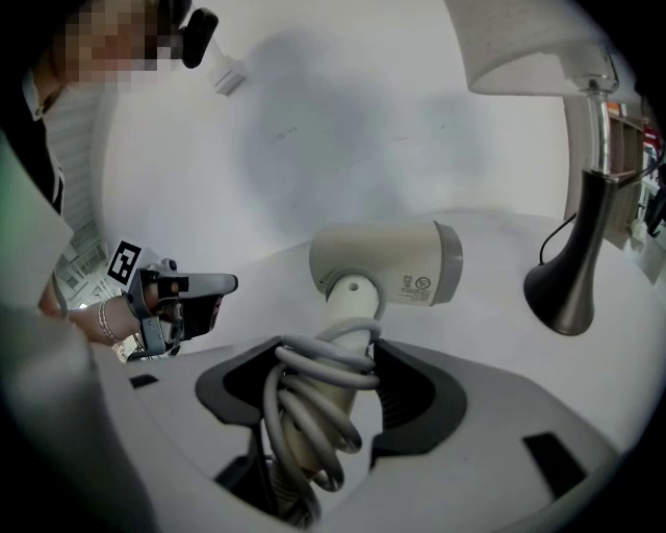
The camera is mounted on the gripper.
### From where this photo was taken, how far away is the spot at pixel 278,326?
0.28 meters

### what's the real distance the spot at pixel 395,329 to the spot at pixel 235,255
0.66 meters

### Let me check the distance from the spot at pixel 475,283 to the spot at pixel 201,232.
0.90 meters

### What depth would a depth sensor at the camera report for the spot at pixel 201,232?
0.56 meters

### Quick one: how much further out is the spot at pixel 189,210 than the spot at pixel 261,169?
0.11 meters

